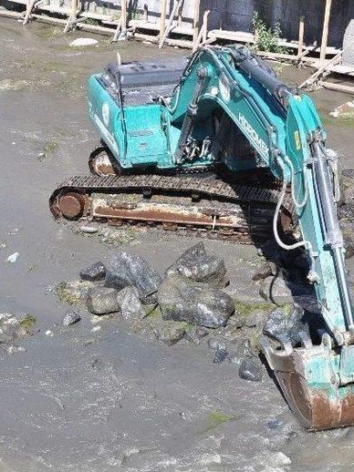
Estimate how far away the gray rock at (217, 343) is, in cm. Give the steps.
Edges: (208, 343), (226, 343)
Actual size ≈ 19.6 cm
Size in the image = 226 - 208 = 18 px
Focal length ≈ 900 px
Distance = focal length * actual size / size in the image = 900 * 19.6 / 18 = 980.0 cm
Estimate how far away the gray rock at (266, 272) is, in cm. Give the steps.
Edges: (251, 277), (277, 268)
Actual size ≈ 33.2 cm
Size in the image = sqrt((277 - 251)^2 + (277 - 268)^2) = 28 px
Distance = focal length * actual size / size in the image = 900 * 33.2 / 28 = 1067.1 cm
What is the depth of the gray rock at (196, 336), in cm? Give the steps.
Edges: (185, 334), (208, 334)
Actual size ≈ 24.3 cm
Size in the image = 208 - 185 = 23 px
Distance = focal length * actual size / size in the image = 900 * 24.3 / 23 = 950.9 cm
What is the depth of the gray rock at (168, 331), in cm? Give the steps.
Edges: (153, 332), (186, 332)
Actual size ≈ 34.5 cm
Size in the image = 186 - 153 = 33 px
Distance = focal length * actual size / size in the image = 900 * 34.5 / 33 = 940.9 cm
